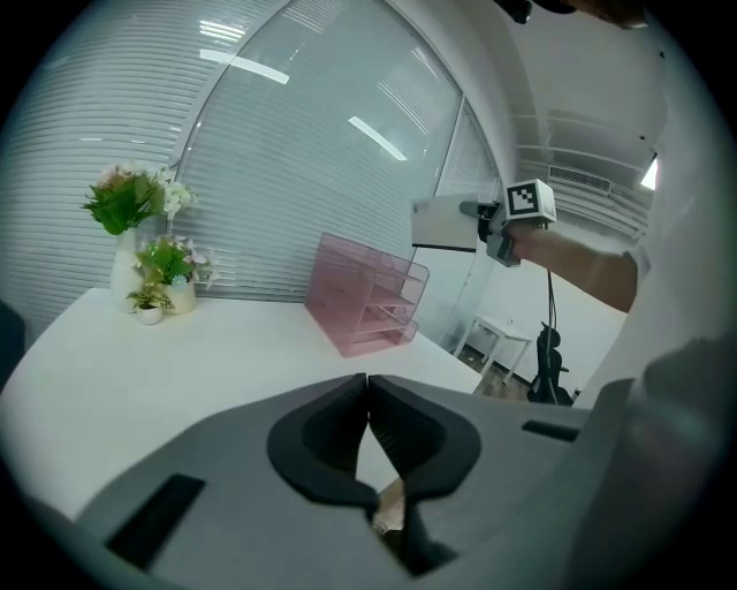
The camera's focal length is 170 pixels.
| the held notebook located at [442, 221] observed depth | 40.9 centimetres |
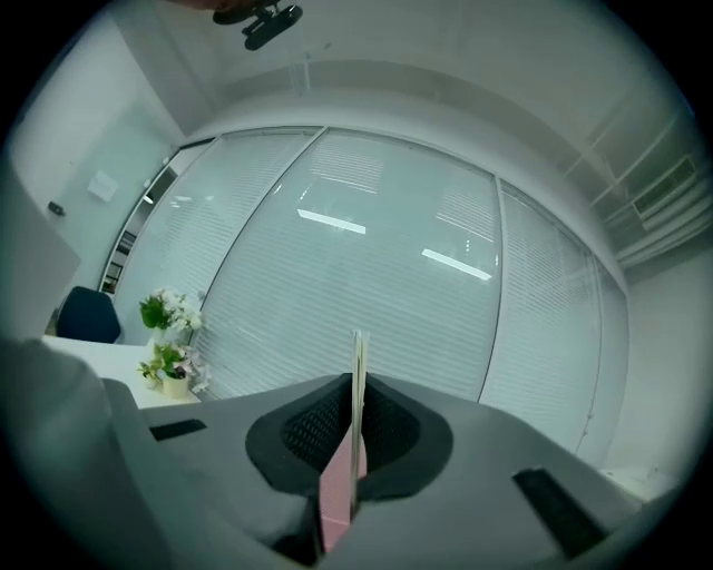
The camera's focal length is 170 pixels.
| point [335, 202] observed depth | 67.2 centimetres |
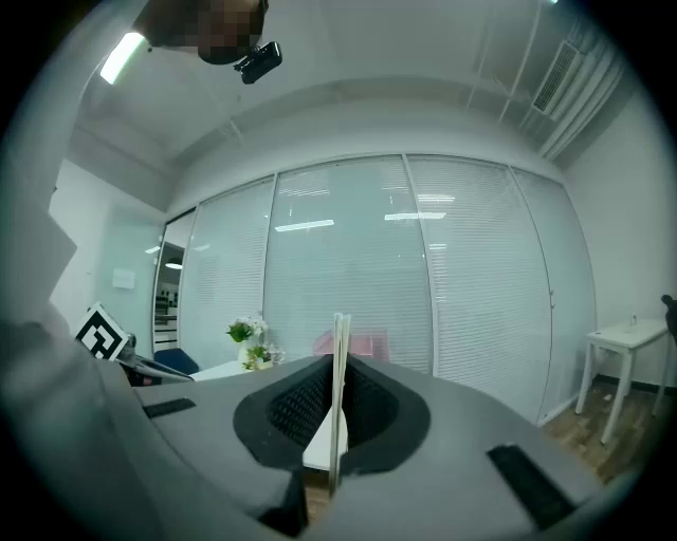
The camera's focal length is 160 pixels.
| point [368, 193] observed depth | 108.9 centimetres |
